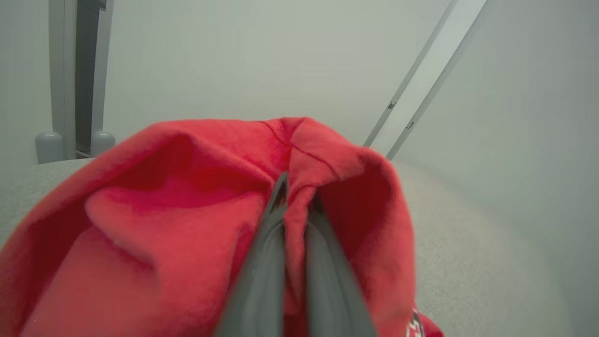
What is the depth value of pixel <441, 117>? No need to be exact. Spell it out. nine hundred forty millimetres
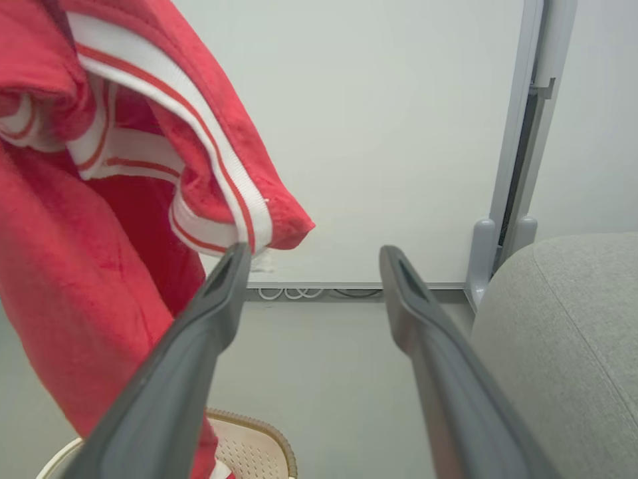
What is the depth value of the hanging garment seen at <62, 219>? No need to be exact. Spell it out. one hundred twenty-six millimetres
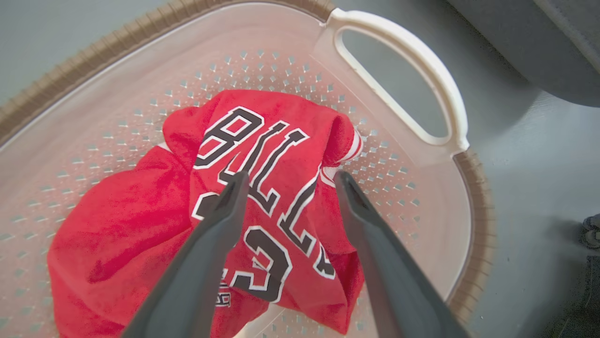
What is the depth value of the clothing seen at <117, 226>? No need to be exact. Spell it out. one hundred sixty-three millimetres
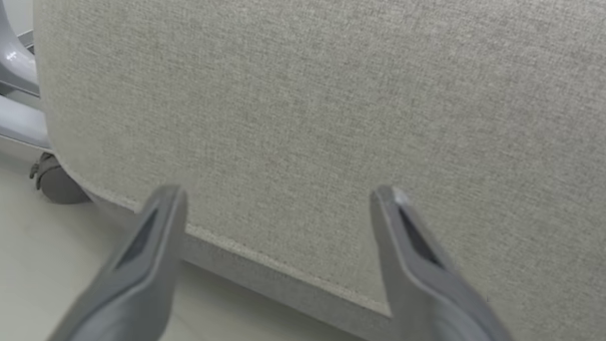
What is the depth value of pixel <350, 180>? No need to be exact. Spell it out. two hundred sixty-seven millimetres
